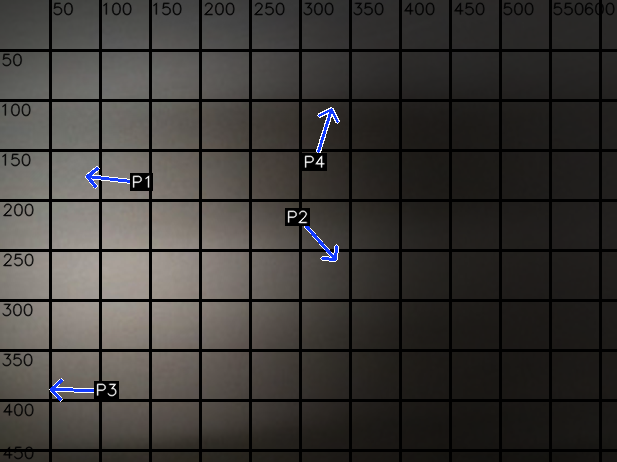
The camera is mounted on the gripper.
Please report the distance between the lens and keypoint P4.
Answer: Approximately 0.190 meters
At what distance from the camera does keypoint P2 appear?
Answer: Approximately 0.196 meters
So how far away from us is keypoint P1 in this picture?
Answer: Approximately 0.195 meters
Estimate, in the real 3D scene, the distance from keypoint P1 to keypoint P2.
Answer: Approximately 0.059 meters
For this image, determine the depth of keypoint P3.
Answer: Approximately 0.205 meters
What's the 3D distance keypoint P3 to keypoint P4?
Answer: Approximately 0.094 meters
